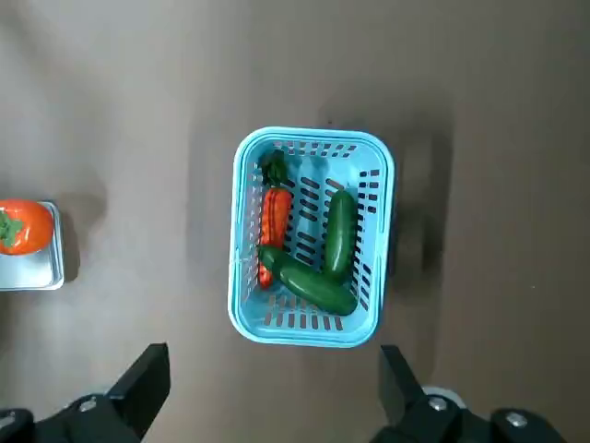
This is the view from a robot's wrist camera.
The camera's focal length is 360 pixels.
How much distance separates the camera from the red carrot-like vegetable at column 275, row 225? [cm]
56.1cm.

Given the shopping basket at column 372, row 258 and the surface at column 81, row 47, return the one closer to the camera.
The shopping basket at column 372, row 258.

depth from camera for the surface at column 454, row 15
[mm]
563mm.

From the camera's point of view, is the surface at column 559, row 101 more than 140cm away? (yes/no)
No.

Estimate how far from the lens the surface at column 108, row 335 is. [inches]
24.6in.

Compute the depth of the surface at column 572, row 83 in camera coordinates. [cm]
57.2cm.

